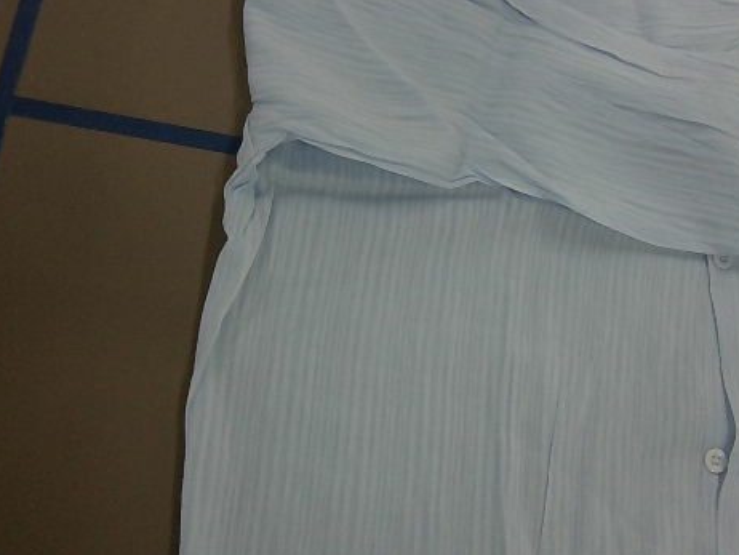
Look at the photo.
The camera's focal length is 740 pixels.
Pixel 226,157 appears at a camera distance of thirty-seven centimetres.
The photo places pixel 130,168 at a depth of thirty-six centimetres.
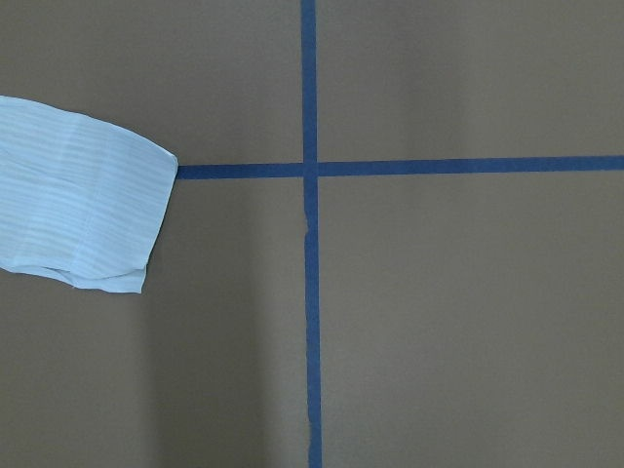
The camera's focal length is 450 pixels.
Pixel 591,285 appears at a camera distance of thirty-two centimetres.
The photo places pixel 331,128 at a depth of thirty-two centimetres.
